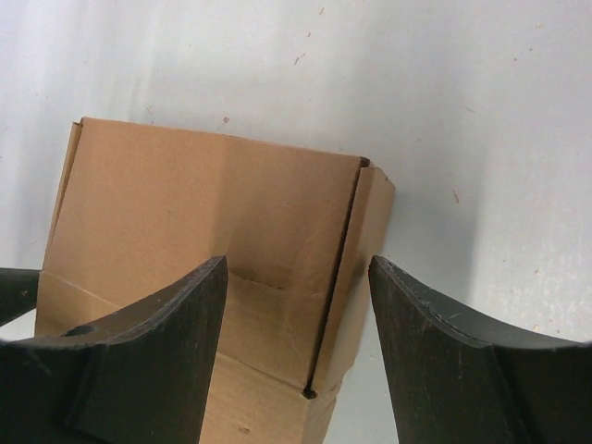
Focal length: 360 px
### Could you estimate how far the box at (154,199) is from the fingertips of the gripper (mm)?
Approximately 83 millimetres.

